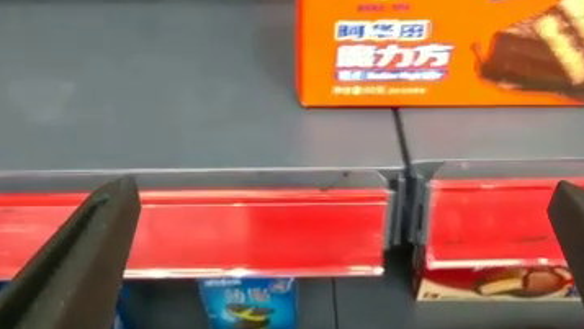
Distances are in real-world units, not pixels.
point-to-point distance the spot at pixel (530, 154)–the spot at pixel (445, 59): 6 centimetres
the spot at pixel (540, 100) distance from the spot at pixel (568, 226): 15 centimetres
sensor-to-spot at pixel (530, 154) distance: 23 centimetres
